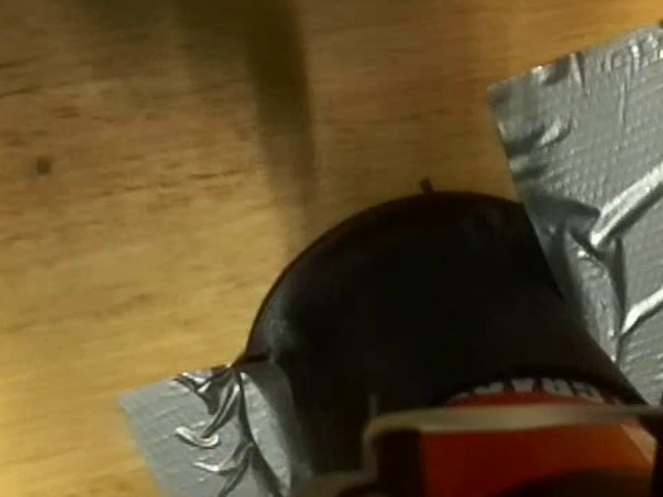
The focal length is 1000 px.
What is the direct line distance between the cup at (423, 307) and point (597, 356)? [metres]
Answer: 0.041 m
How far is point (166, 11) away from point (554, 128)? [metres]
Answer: 0.099 m
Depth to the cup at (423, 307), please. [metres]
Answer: 0.230 m
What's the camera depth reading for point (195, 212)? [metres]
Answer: 0.249 m
